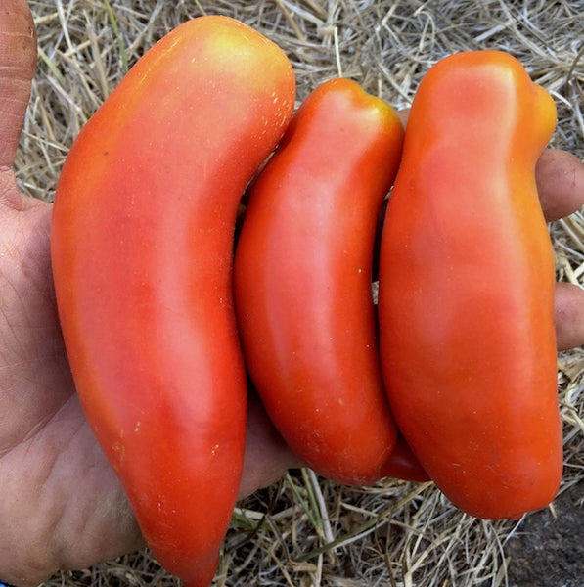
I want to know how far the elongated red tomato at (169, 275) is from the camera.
0.305 m
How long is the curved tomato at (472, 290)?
0.129 m
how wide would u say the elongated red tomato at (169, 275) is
0.048 m
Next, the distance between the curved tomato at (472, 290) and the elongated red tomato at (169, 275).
0.083 m
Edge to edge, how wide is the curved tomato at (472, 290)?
0.048 m
